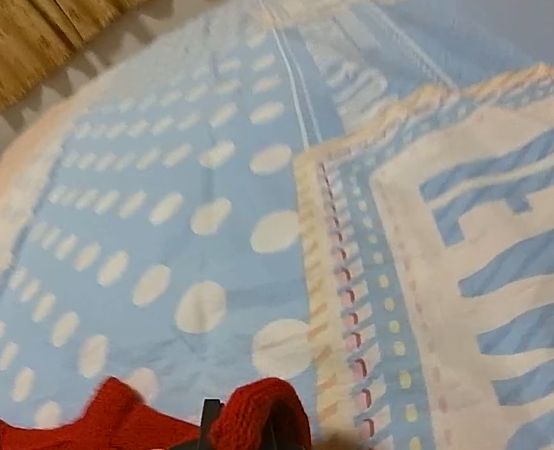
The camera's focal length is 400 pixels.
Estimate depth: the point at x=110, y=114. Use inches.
Around 23.3 inches.
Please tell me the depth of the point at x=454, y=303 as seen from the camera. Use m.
Around 0.157 metres.
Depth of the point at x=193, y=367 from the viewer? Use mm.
Around 186 millimetres.
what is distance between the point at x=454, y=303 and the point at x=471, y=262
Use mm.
Around 23 millimetres.
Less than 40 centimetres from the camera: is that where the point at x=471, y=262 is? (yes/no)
Yes.
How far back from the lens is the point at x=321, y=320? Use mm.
Around 175 millimetres.
